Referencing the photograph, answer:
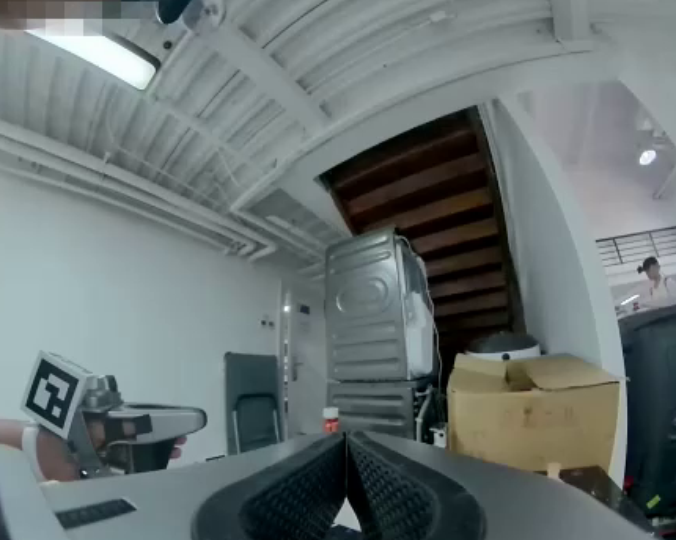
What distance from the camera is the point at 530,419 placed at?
466 millimetres

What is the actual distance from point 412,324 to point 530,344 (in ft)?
2.901

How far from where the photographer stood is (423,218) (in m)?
1.931

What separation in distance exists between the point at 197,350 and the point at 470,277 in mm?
2727

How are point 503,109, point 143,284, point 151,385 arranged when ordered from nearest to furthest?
point 503,109, point 151,385, point 143,284

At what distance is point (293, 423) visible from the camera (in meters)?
2.366

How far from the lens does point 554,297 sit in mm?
1054

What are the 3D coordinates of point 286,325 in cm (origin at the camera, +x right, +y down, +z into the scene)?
(-63.3, 67.1, 282.1)

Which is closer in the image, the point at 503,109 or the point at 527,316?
the point at 503,109

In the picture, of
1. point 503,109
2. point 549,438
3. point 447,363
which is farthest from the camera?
point 447,363

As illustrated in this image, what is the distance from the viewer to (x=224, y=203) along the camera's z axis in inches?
91.21

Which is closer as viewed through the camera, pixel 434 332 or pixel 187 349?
pixel 434 332

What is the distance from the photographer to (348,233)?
244.1cm

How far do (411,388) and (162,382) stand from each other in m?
1.967

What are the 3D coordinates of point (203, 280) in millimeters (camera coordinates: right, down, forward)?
(-1351, 71, 2248)

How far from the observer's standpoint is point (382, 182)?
6.390ft

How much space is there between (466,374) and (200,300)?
2.296 metres

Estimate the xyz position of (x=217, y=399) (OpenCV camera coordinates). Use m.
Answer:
(-1.158, 1.173, 1.902)

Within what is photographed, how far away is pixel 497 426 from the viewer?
0.520 meters

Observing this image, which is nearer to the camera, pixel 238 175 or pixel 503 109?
pixel 503 109

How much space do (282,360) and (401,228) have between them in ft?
6.439

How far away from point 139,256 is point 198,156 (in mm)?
1003

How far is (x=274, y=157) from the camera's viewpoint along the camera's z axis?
1918mm
